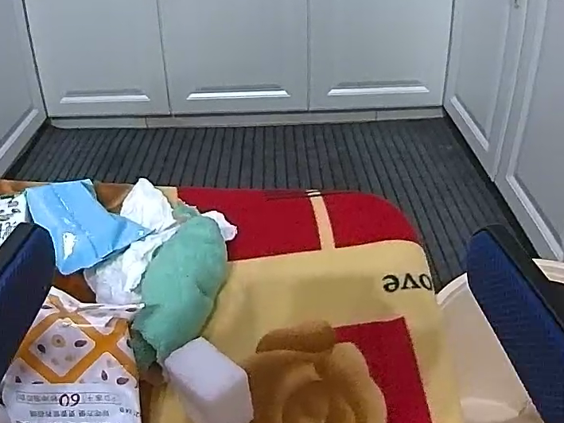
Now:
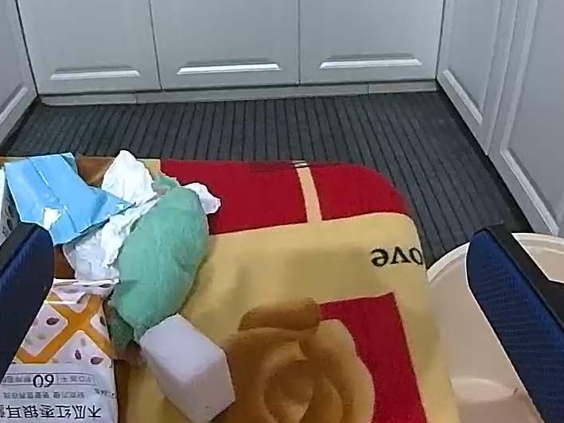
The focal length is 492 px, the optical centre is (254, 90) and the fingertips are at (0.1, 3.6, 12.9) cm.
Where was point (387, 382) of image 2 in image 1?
[399, 401]
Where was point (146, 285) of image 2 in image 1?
[169, 309]
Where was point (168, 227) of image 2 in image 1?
[189, 253]
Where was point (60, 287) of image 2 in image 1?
[87, 311]
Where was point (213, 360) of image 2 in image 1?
[235, 380]
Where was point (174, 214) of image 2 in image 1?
[195, 241]
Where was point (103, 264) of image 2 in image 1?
[125, 288]
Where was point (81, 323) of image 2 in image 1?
[108, 345]
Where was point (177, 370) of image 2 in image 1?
[200, 390]
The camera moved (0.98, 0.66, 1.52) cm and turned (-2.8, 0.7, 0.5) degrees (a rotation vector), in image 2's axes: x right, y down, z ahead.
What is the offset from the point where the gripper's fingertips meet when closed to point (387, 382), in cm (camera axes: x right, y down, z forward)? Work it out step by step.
In image 1: (399, 401)
Lens distortion: too large to triangulate
Estimated depth ≈ 25.5 cm
Right of the camera ≈ 8.2 cm
Down from the camera ≈ 17.9 cm
From the fingertips = (right, down, depth) - fingertips = (8.2, 17.9, 25.5) - (0.1, 3.6, 12.9) = (8.1, 14.3, 12.6) cm
Would the fingertips close on that exact spot? no
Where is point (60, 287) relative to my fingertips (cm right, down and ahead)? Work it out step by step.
In image 1: (87, 311)
Lens distortion: too large to triangulate
Estimated depth ≈ 24.0 cm
Right of the camera ≈ -10.7 cm
Down from the camera ≈ 10.8 cm
From the fingertips = (right, down, depth) - fingertips = (-10.7, 10.8, 24.0) - (0.1, 3.6, 12.9) = (-10.8, 7.2, 11.1) cm
Would the fingertips close on that exact spot? no
